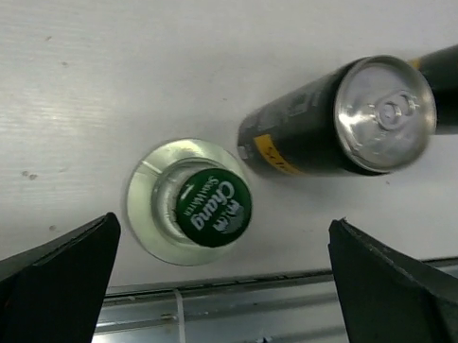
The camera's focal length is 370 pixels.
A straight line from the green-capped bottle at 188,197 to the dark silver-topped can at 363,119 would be 9.0 centimeters long.
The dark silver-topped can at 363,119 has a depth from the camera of 16.5 centimeters.
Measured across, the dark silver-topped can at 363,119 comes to 4.8 centimeters.
